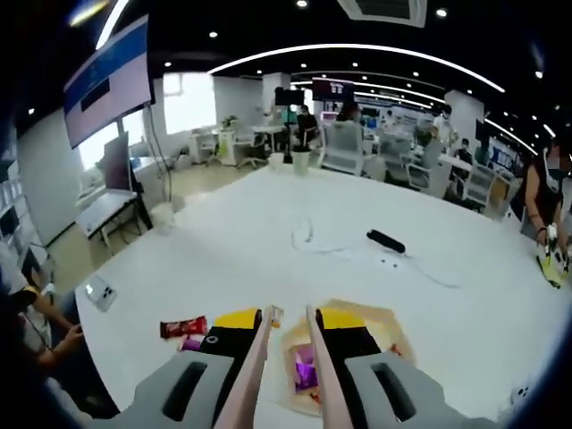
which is deeper the surface at (361, 78) or the surface at (357, 368)
(1) the surface at (357, 368)
(2) the surface at (361, 78)
2
which is deeper the surface at (285, 105) or the surface at (368, 77)
(1) the surface at (285, 105)
(2) the surface at (368, 77)
2
which is deeper the surface at (437, 294) or the surface at (219, 202)
(1) the surface at (437, 294)
(2) the surface at (219, 202)
2
What's the depth to the surface at (358, 263)?
(1) 41.1 cm
(2) 82.2 cm
(3) 20.6 cm
(4) 164.3 cm
1
